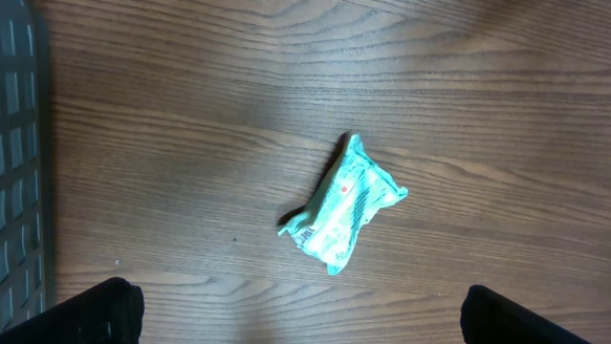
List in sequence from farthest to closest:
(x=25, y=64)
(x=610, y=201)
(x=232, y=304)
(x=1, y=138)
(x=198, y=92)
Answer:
(x=610, y=201)
(x=232, y=304)
(x=198, y=92)
(x=25, y=64)
(x=1, y=138)

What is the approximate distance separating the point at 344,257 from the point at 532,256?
0.242 m

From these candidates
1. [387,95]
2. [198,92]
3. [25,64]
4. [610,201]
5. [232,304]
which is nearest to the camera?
[25,64]

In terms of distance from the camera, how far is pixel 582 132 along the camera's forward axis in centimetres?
36.8

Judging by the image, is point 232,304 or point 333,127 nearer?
point 333,127

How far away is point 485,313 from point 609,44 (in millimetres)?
401

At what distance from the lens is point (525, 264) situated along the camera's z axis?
1.337ft

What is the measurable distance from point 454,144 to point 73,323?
350mm

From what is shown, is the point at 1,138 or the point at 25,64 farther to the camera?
the point at 25,64

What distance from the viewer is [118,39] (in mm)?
281

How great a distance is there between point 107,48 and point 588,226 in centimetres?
54.4

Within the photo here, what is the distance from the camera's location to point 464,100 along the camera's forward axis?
13.35 inches

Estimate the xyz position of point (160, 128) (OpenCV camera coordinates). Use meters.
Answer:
(-0.130, -0.039, 0.305)

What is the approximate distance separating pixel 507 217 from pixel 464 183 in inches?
2.91

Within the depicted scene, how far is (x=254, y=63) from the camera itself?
302mm

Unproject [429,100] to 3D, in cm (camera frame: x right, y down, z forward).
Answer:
(12.0, -7.0, 33.4)

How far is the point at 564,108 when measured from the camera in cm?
35.7

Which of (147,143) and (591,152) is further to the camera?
(591,152)

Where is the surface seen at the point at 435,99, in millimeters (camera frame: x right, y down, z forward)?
(127, -71, 334)

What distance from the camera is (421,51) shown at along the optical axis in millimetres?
320

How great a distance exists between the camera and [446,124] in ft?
1.126

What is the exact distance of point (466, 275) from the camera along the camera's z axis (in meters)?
0.400

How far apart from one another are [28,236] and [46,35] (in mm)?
160
